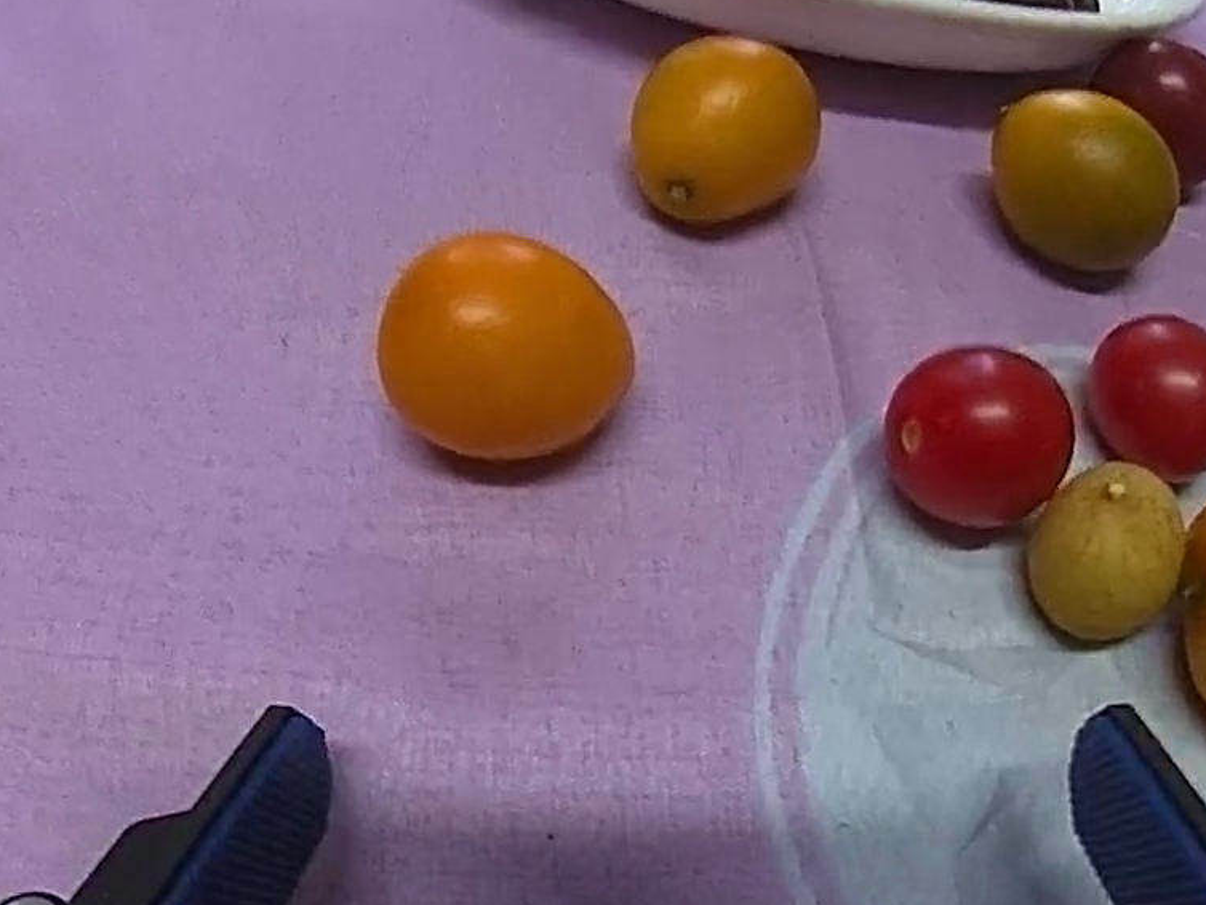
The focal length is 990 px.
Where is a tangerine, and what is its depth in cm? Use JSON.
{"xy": [503, 350], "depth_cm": 13.4}
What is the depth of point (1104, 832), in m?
0.10
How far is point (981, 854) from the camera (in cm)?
12.4
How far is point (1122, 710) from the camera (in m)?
0.11
